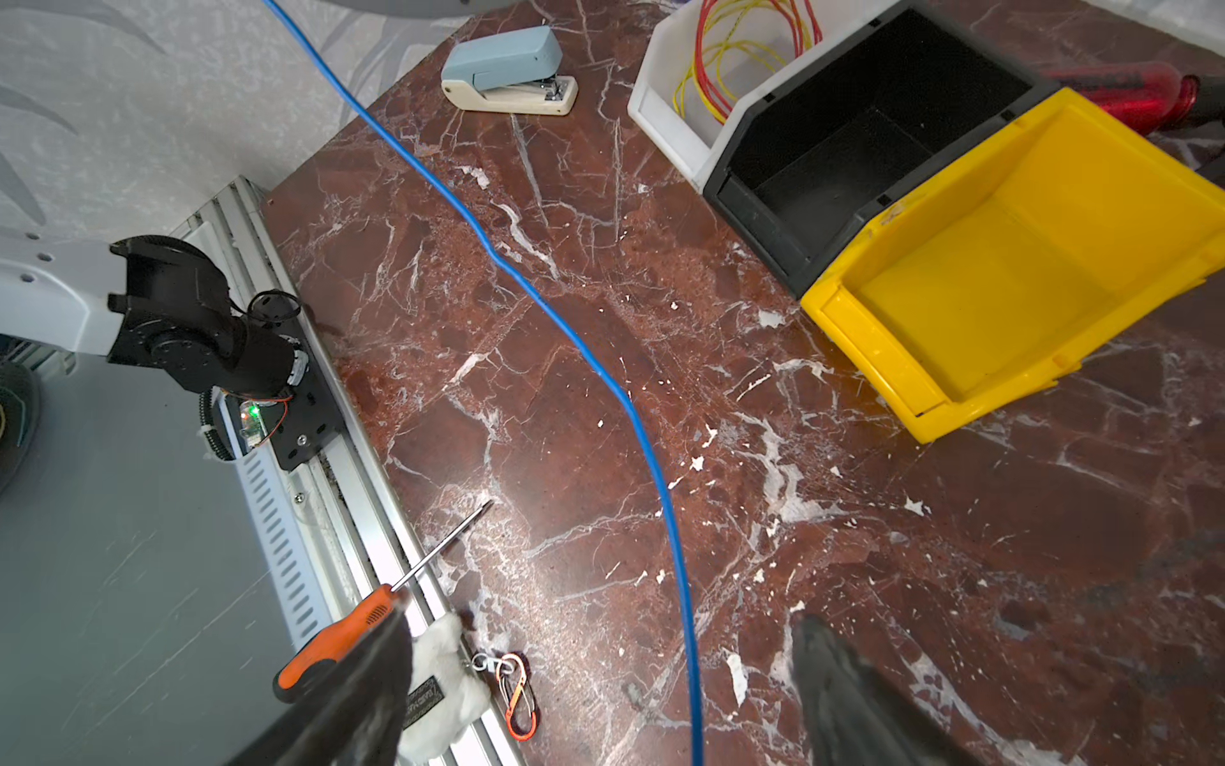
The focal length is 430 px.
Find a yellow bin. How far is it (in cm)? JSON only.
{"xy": [1065, 227], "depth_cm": 29.4}
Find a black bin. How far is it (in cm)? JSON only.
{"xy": [912, 91], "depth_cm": 33.9}
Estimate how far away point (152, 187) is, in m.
0.541
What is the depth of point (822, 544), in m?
0.294
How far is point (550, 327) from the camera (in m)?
0.395
